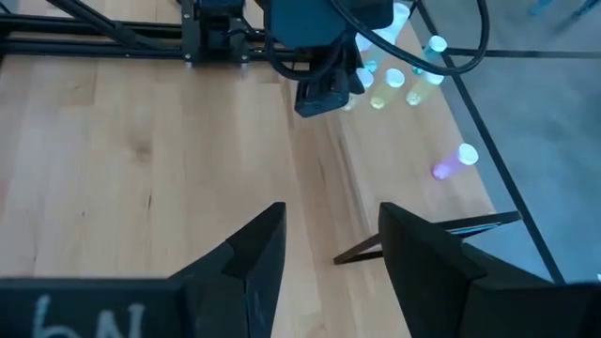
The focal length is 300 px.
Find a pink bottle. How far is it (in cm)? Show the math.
Pixel: (464, 158)
Endpoints: (436, 178), (474, 148)
Size in pixels = √((474 - 436)² + (178 - 148)²) = 48 px
Actual size ≈ 6.5 cm
Depth = focal length · actual size / size in pixels = 300 · 6.5 / 48 = 40.6 cm
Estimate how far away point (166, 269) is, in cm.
42.9
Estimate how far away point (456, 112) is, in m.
2.005
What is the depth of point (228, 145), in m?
0.536
